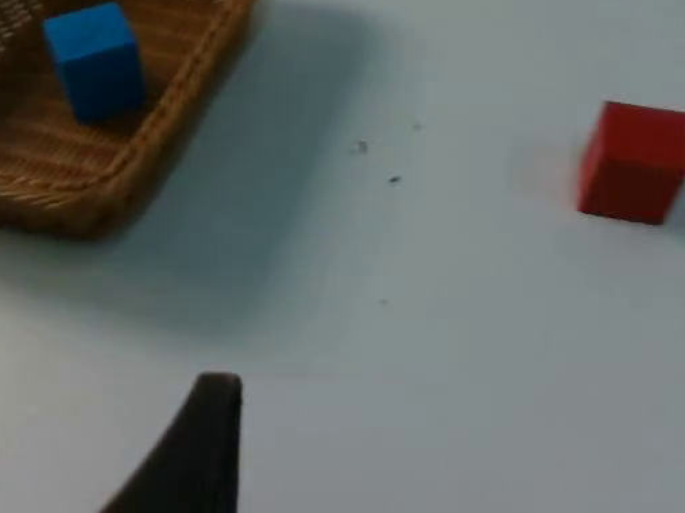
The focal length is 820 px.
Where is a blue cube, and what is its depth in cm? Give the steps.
Position in the image: (91, 41)
Edges: (82, 10), (114, 114)
Size in the image = √((114 − 82)² + (114 − 10)²) = 109 px
True size ≈ 6.9 cm
Depth = focal length × true size ÷ size in the image = 820 × 6.9 ÷ 109 = 51.9 cm
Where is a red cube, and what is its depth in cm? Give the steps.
Position in the image: (635, 156)
Edges: (625, 220), (644, 107)
Size in the image = √((644 − 625)² + (220 − 107)²) = 115 px
True size ≈ 6.5 cm
Depth = focal length × true size ÷ size in the image = 820 × 6.5 ÷ 115 = 46.3 cm
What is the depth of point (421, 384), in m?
0.417
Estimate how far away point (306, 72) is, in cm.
58.3
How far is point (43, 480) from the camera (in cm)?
39.2
